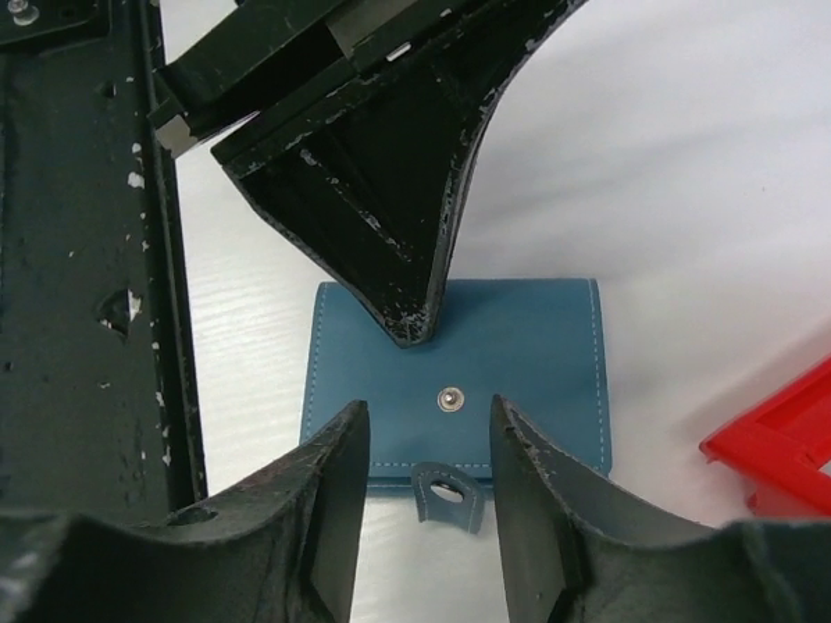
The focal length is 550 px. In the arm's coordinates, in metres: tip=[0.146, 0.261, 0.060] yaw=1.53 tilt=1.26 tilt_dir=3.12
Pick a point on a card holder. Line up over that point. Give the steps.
Card holder: at (542, 348)
Spot straight below the gripper: (438, 438)
Gap right in the picture ≈ 0.036 m
Gap up in the picture ≈ 0.030 m
Picture right, in the arm's axes = (cos(yaw), sin(yaw)) = (cos(1.53), sin(1.53)) = (0.041, 0.999)
Picture up, in the arm's axes = (-sin(yaw), cos(yaw)) = (-0.999, 0.041)
Move = gap right · picture right + gap up · picture up = 0.036 · (0.041, 0.999) + 0.030 · (-0.999, 0.041) = (-0.028, 0.037) m
Target = tip + move = (0.146, 0.261) + (-0.028, 0.037) = (0.118, 0.298) m
Length of the move = √((-0.028)² + 0.037²) = 0.046 m
Lined up already (within 0.02 m)? 0.046 ≥ 0.02, so no
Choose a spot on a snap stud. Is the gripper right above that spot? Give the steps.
Snap stud: at (448, 401)
Spot straight below the gripper: (438, 438)
Gap right in the picture ≈ 0.003 m
Gap up in the picture ≈ 0.012 m
Picture right, in the arm's axes = (cos(yaw), sin(yaw)) = (cos(1.53), sin(1.53)) = (0.041, 0.999)
Picture up, in the arm's axes = (-sin(yaw), cos(yaw)) = (-0.999, 0.041)
Move = gap right · picture right + gap up · picture up = 0.003 · (0.041, 0.999) + 0.012 · (-0.999, 0.041) = (-0.012, 0.003) m
Target = tip + move = (0.146, 0.261) + (-0.012, 0.003) = (0.134, 0.264) m
Length of the move = √((-0.012)² + 0.003²) = 0.012 m
Lined up (within 0.02 m)? 0.012 < 0.02, so yes
